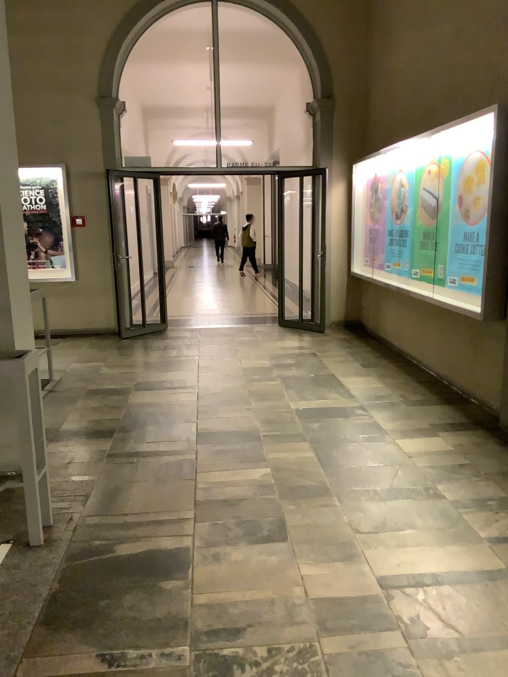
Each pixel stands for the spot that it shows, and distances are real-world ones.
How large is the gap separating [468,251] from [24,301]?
330 cm

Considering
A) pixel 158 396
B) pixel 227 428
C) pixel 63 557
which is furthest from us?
pixel 158 396

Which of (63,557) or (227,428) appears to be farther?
(227,428)

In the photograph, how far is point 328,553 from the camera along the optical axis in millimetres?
2496

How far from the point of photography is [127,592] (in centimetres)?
225

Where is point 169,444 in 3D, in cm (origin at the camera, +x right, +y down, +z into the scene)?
(-56, 76, 377)

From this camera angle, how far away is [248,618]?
2100 mm

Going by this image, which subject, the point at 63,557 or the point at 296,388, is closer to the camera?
the point at 63,557

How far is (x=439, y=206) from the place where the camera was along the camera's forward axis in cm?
480

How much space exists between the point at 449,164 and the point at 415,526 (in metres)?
3.06

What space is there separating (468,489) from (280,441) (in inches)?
48.6

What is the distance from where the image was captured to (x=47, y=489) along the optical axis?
3119mm

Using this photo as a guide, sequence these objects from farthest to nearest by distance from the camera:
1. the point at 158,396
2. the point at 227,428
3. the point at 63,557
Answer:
1. the point at 158,396
2. the point at 227,428
3. the point at 63,557

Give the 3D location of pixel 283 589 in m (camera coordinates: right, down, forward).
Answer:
(0.12, 1.04, 2.26)

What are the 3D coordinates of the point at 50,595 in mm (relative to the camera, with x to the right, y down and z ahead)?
(-812, 1059, 2244)

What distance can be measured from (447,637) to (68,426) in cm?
297

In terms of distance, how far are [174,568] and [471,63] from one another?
13.4ft

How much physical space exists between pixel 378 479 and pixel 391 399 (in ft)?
4.95

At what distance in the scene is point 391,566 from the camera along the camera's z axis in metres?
2.40

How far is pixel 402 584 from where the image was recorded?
7.46ft

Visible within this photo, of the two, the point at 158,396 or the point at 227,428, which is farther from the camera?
the point at 158,396

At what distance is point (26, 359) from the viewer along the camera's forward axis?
2.67 metres

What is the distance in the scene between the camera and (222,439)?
12.6 ft
